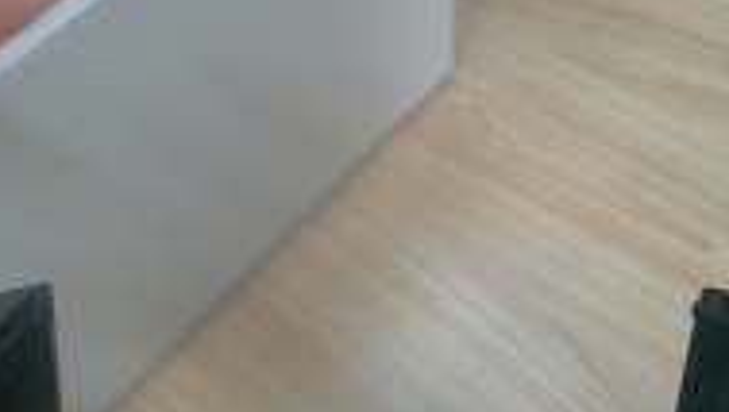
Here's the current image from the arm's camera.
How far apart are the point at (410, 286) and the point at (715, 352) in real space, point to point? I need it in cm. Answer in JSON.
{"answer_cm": 21.3}

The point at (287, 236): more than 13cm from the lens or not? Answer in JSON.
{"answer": true}

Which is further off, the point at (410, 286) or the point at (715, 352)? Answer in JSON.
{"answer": "point at (410, 286)"}

